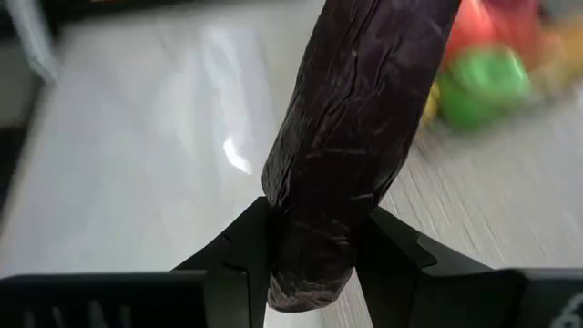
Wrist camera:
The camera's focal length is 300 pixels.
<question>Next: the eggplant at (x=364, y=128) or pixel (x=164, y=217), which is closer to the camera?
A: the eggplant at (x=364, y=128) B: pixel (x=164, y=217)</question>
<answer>A</answer>
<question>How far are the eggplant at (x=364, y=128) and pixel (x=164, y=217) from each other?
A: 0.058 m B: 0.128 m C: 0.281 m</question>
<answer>C</answer>
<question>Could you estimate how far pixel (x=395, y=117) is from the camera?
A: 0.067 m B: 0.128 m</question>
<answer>A</answer>
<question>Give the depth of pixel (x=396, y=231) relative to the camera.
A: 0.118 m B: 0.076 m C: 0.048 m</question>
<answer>B</answer>
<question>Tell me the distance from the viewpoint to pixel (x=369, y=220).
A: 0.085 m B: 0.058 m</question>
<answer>A</answer>
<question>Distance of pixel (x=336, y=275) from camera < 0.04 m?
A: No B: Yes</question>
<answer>A</answer>
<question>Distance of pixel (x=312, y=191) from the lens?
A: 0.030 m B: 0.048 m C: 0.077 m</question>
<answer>C</answer>
